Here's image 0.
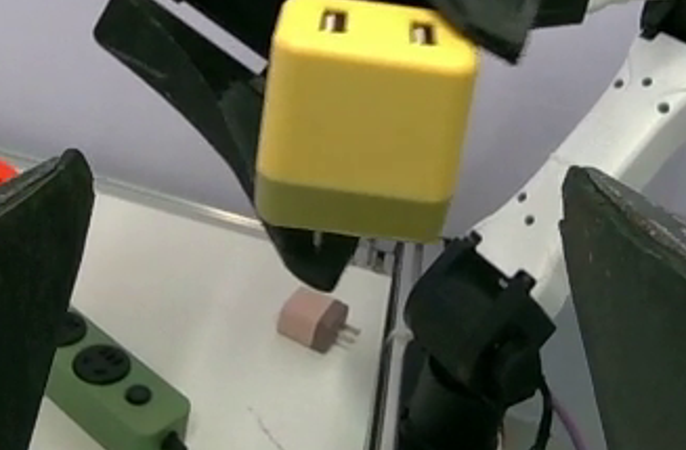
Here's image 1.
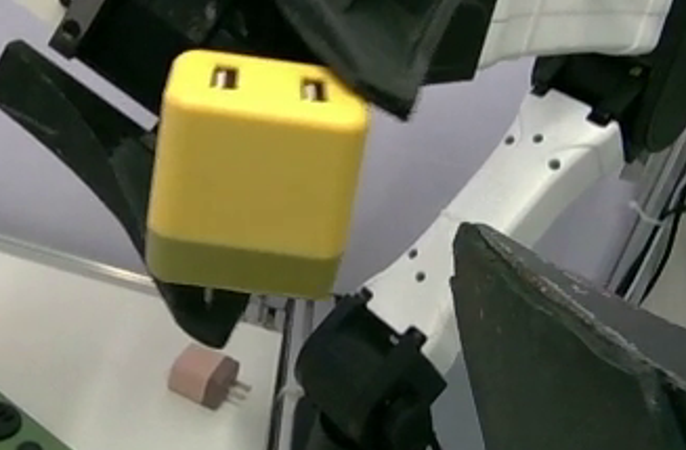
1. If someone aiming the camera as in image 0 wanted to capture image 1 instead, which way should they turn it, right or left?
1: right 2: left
1
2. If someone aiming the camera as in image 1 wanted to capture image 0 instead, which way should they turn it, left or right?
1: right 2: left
2
